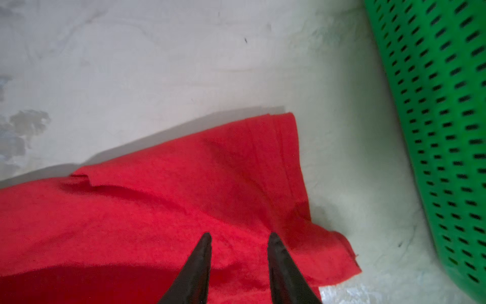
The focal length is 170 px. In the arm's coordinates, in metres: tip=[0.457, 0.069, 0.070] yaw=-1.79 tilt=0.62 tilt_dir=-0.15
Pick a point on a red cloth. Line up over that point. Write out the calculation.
Red cloth: at (102, 231)
Where the gripper would land: (241, 229)
Offset right in the image: about -0.115 m
Offset up in the image: about -0.004 m
Image right, in the arm's axes = (cos(yaw), sin(yaw)) = (cos(-1.79), sin(-1.79)) = (-0.217, -0.976)
Image up, in the arm's axes = (-sin(yaw), cos(yaw)) = (0.976, -0.217)
Move = offset right * image right + offset up * image up = -0.115 * (-0.217, -0.976) + (-0.004) * (0.976, -0.217) = (0.021, 0.113) m
Target = tip + move = (0.457, 0.069) + (0.021, 0.113) = (0.478, 0.182) m
Length of the move = sqrt(0.021^2 + 0.113^2) = 0.115 m
Lined up before the move (within 0.02 m)? 0.115 >= 0.02, so no
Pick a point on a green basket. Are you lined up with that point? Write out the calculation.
Green basket: at (429, 34)
Where the gripper would land: (241, 229)
Offset right in the image: about 0.111 m
Offset up in the image: about 0.113 m
Image right, in the arm's axes = (cos(yaw), sin(yaw)) = (cos(-1.79), sin(-1.79)) = (-0.217, -0.976)
Image up, in the arm's axes = (-sin(yaw), cos(yaw)) = (0.976, -0.217)
Move = offset right * image right + offset up * image up = 0.111 * (-0.217, -0.976) + 0.113 * (0.976, -0.217) = (0.086, -0.133) m
Target = tip + move = (0.457, 0.069) + (0.086, -0.133) = (0.543, -0.064) m
Length of the move = sqrt(0.086^2 + (-0.133)^2) = 0.158 m
Lined up (within 0.02 m)? 0.158 >= 0.02, so no
